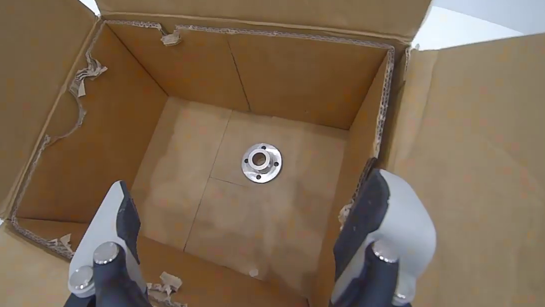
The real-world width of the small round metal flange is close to 5.6 centimeters.
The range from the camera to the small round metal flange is 33.4 centimeters.
